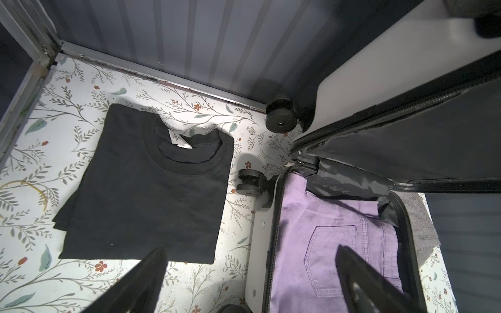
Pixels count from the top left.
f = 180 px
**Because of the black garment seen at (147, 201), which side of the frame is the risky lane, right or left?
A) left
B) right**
A

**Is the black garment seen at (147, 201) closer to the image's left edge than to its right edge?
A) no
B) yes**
B

